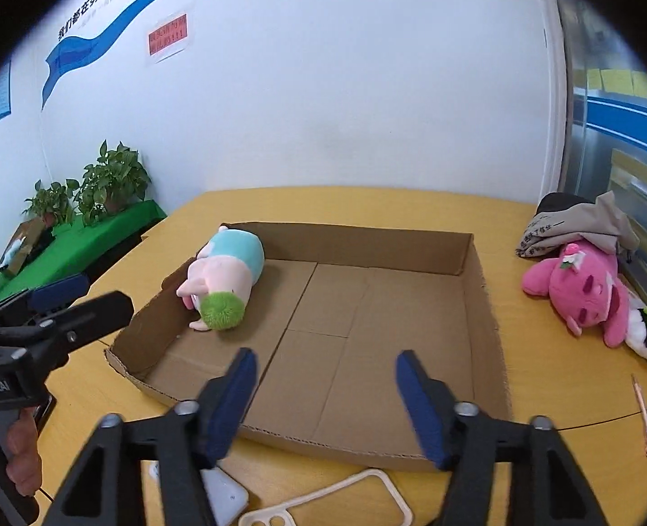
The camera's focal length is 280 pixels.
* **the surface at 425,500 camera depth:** 0.17m
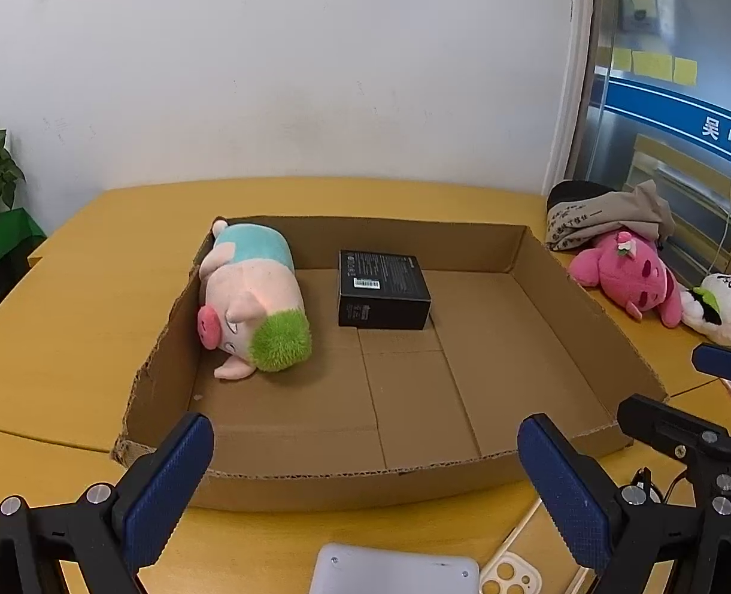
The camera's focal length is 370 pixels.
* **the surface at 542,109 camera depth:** 0.90m
